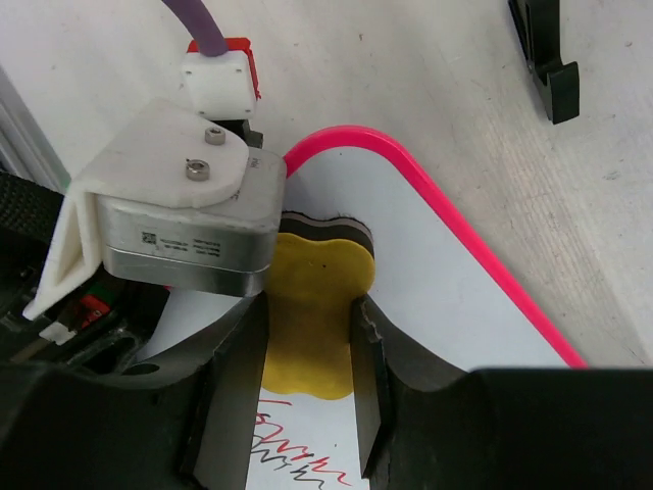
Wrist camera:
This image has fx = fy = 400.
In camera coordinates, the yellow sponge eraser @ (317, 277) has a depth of 128 mm.
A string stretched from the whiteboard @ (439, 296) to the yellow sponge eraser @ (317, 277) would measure 54 mm.
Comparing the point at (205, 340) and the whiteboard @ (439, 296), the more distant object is the whiteboard @ (439, 296).
